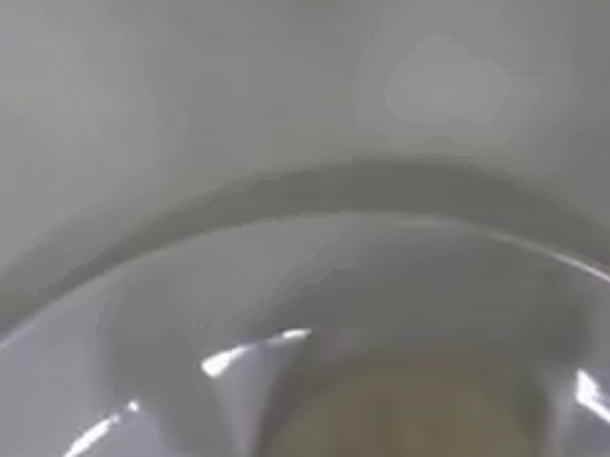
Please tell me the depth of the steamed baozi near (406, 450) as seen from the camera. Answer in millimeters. The camera is 226mm from the steamed baozi near (406, 450).
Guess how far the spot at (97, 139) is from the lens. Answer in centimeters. Roughly 25.4cm from the viewpoint.
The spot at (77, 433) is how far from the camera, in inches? I'd estimate 8.8in.
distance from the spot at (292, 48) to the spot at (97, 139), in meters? I get 0.065m.
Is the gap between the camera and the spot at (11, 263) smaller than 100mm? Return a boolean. False
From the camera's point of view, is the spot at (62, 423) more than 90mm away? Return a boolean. True
